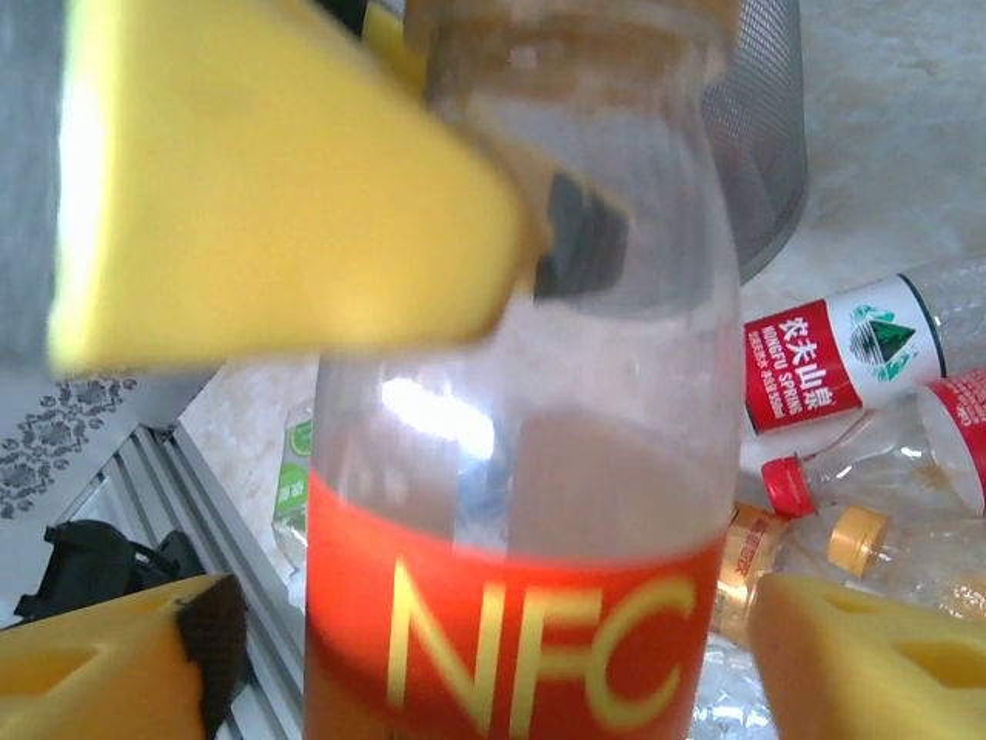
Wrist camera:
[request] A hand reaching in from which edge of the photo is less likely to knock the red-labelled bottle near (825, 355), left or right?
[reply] left
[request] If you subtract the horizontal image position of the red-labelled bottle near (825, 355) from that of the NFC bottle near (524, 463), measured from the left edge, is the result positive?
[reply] no
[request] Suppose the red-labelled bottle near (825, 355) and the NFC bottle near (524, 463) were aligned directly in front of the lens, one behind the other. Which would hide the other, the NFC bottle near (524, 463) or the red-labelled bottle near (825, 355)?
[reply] the NFC bottle
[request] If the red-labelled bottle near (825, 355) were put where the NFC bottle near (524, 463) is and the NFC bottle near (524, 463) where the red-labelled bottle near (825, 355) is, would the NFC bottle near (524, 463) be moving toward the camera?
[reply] no
